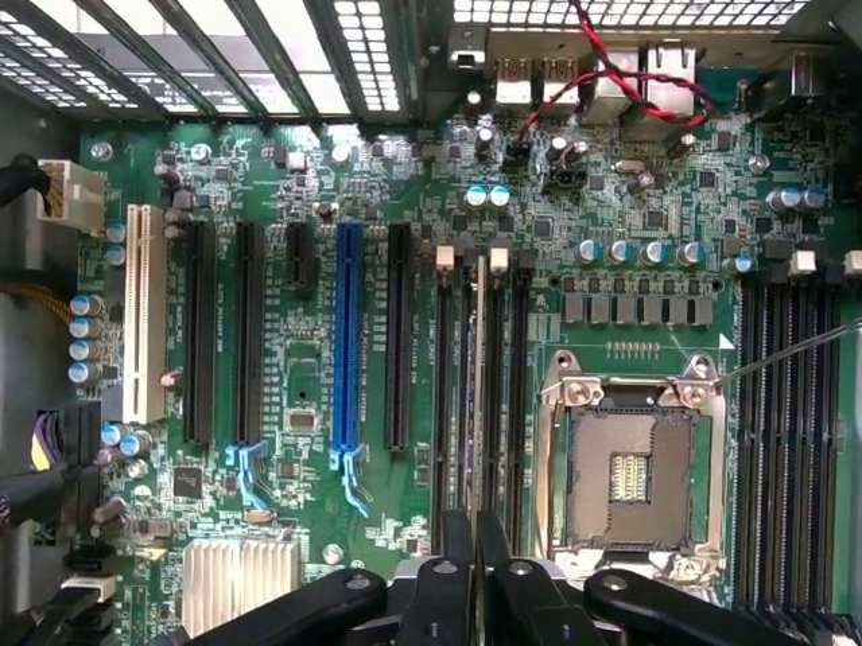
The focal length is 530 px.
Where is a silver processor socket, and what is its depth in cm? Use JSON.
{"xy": [632, 477], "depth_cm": 21.6}
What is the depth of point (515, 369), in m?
0.21
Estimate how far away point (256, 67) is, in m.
0.18
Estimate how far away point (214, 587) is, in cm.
21.2
